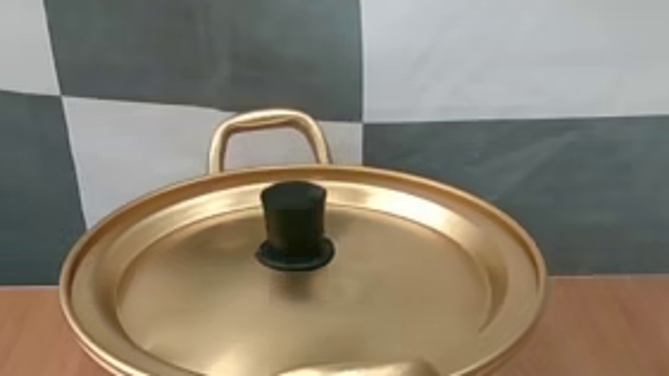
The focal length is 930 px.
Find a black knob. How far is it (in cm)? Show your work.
Position in the image: (294, 243)
Endpoints: (295, 182), (295, 270)
Span in the image = 270 - 182 = 88 px
Real span ≈ 3.1 cm
Distance from the camera = focal length × real span / span in the image = 930 × 3.1 / 88 = 32.8 cm
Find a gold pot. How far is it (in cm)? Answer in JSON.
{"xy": [305, 324], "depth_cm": 30.0}
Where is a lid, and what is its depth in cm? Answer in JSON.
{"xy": [232, 279], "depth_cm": 32.6}
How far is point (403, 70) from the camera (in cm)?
43.5
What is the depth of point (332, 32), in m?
0.431
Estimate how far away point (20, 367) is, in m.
0.409
